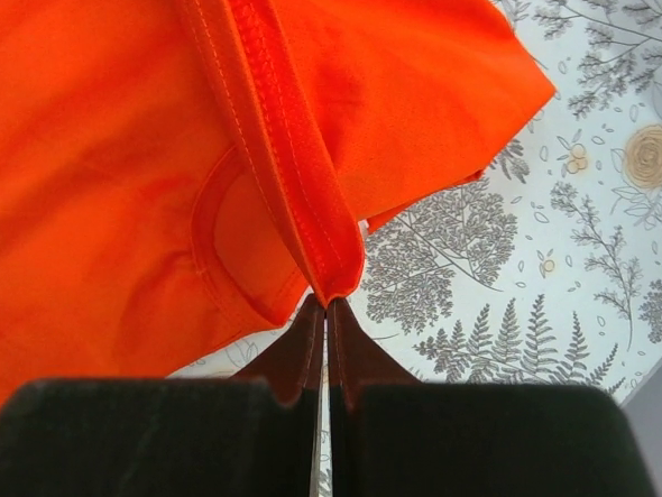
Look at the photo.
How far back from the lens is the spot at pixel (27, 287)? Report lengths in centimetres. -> 22.9cm
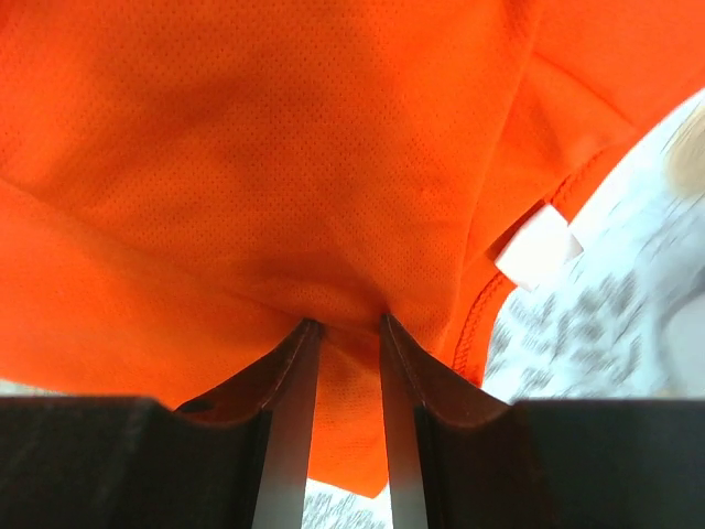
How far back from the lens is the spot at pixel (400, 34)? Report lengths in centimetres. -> 10.3cm
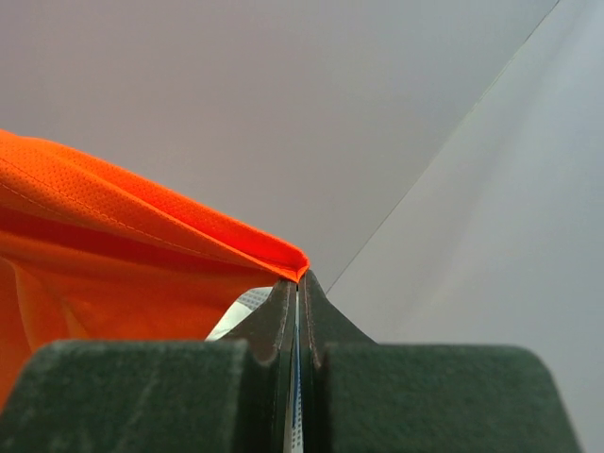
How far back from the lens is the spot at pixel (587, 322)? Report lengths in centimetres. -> 30.5cm
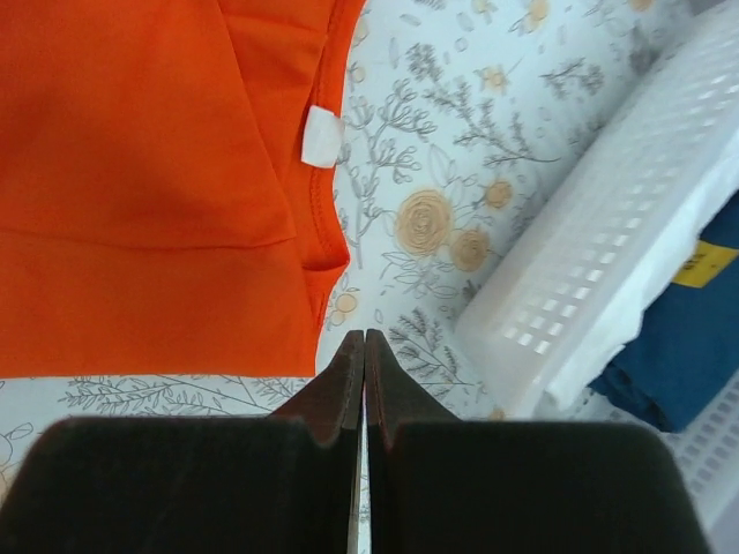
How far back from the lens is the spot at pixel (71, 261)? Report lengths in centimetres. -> 18.6cm
